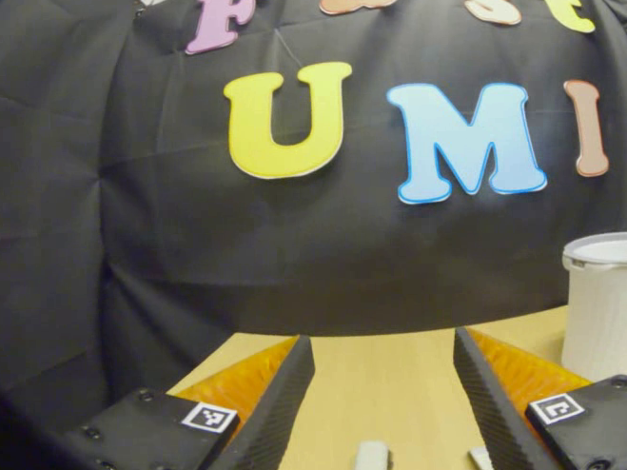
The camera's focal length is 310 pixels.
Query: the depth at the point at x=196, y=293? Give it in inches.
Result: 33.6
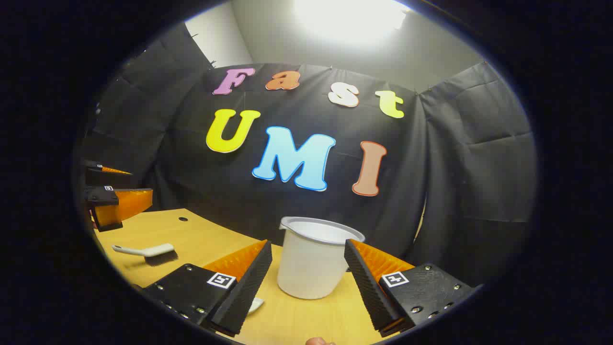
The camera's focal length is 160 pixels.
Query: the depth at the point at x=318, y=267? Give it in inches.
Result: 10.3
